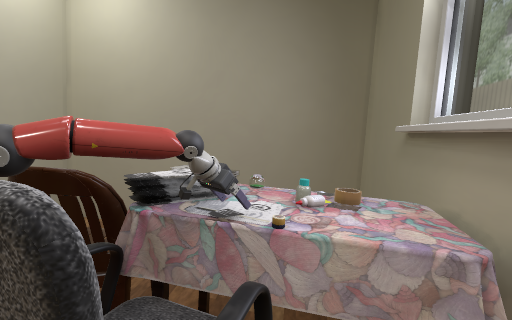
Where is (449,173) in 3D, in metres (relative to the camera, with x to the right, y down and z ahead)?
(0.698, 0.049, 1.033)

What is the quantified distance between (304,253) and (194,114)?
216.7 cm

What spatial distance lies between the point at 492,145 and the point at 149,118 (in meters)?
2.572

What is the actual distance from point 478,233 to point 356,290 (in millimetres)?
459

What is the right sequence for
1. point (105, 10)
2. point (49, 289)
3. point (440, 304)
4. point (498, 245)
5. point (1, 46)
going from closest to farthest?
point (49, 289)
point (440, 304)
point (498, 245)
point (1, 46)
point (105, 10)

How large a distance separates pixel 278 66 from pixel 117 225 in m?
1.943

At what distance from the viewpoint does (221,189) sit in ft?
2.391

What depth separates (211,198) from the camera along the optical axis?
986 mm

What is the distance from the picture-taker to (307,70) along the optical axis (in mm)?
2461

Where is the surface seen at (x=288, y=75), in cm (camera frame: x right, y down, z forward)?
(28.2, -73.4, 248.9)

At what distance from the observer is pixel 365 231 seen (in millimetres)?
744

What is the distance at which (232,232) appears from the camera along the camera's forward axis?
74.5cm

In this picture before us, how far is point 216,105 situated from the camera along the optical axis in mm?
2612

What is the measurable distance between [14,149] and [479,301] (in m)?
0.972

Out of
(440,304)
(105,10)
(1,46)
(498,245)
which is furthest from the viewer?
(105,10)

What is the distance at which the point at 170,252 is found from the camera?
0.793 meters

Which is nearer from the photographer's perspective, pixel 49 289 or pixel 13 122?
pixel 49 289

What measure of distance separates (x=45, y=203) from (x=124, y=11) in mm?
2971

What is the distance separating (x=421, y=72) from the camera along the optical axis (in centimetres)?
141.7

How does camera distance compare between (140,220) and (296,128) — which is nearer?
(140,220)

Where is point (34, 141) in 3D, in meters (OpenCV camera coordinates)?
(-0.407, -0.034, 0.526)

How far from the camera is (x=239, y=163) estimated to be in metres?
2.628
